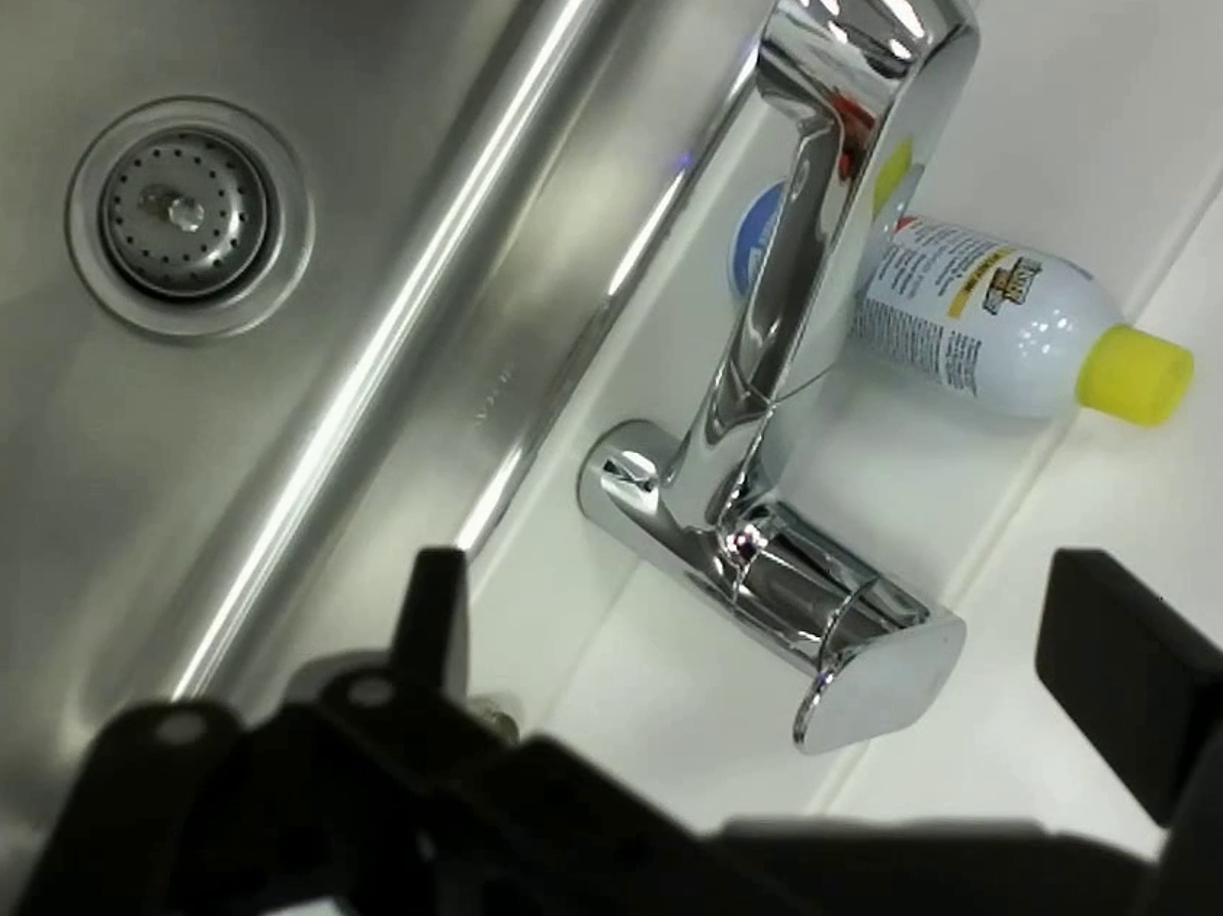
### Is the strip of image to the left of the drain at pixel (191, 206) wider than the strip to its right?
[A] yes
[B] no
[B]

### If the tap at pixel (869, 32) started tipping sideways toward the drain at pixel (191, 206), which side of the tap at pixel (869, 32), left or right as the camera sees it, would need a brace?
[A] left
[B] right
[A]

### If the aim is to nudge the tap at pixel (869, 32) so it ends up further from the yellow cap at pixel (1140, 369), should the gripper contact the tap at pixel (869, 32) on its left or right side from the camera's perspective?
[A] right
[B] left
[A]

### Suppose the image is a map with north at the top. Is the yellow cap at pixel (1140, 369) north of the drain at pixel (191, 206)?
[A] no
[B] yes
[A]

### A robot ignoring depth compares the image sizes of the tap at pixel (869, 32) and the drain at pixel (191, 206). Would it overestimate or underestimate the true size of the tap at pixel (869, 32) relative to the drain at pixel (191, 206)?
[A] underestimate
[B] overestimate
[B]

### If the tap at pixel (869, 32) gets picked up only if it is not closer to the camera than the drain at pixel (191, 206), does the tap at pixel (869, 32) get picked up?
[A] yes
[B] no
[B]

